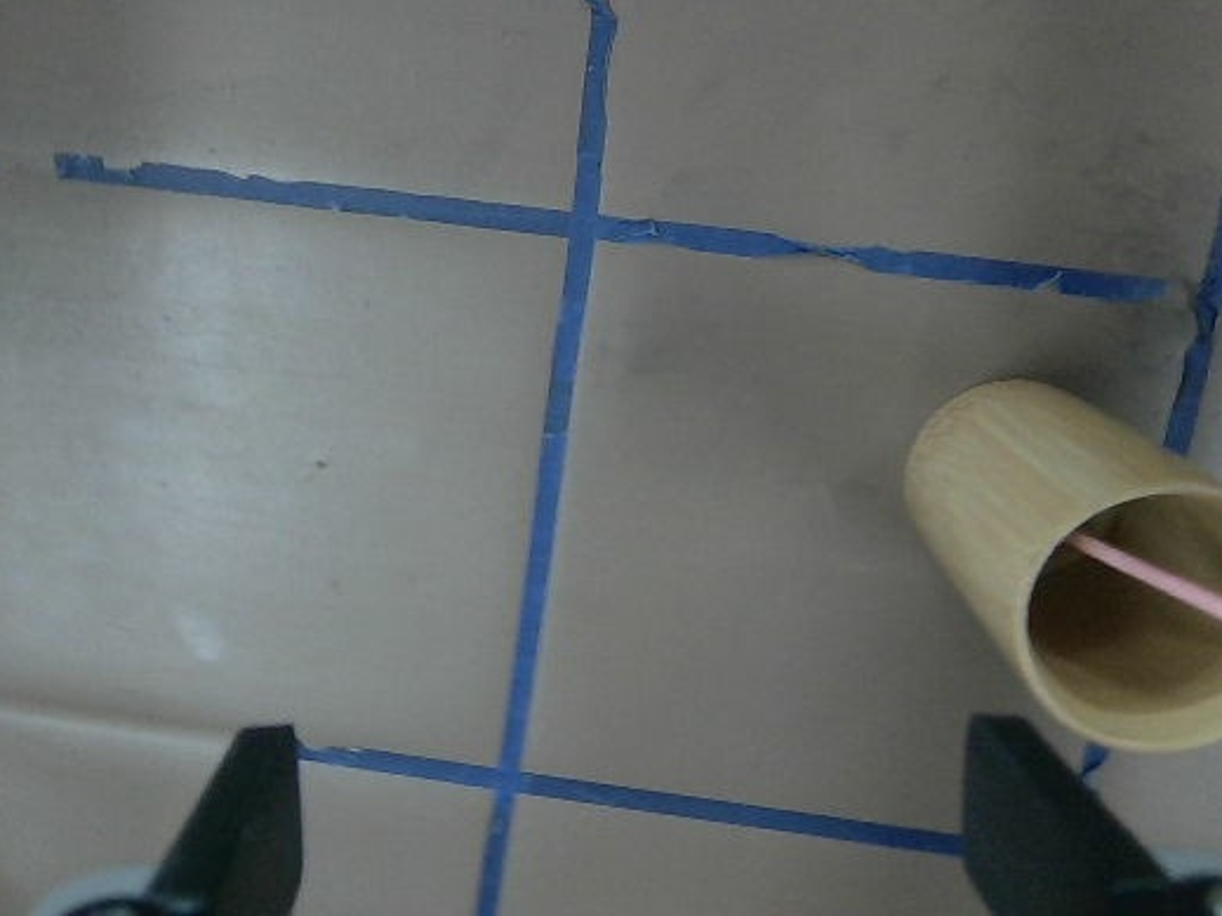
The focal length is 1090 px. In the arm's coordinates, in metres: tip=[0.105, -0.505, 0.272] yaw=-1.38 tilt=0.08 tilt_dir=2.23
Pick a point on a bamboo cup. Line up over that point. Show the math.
Bamboo cup: at (1018, 467)
Where the gripper would land: (628, 406)
Error right in the picture ≈ 0.123 m
Error up in the picture ≈ -0.005 m
Picture right, in the arm's axes = (cos(yaw), sin(yaw)) = (cos(-1.38), sin(-1.38)) = (0.190, -0.982)
Picture up, in the arm's axes = (-sin(yaw), cos(yaw)) = (0.982, 0.190)
Move = error right × picture right + error up × picture up = 0.123 × (0.190, -0.982) + (-0.005) × (0.982, 0.190) = (0.018, -0.122) m
New position = tip + move = (0.105, -0.505) + (0.018, -0.122) = (0.123, -0.627) m
Length of the move = √(0.018² + (-0.122)²) = 0.123 m
Already lined up (within 0.02 m)? 0.123 ≥ 0.02, so no
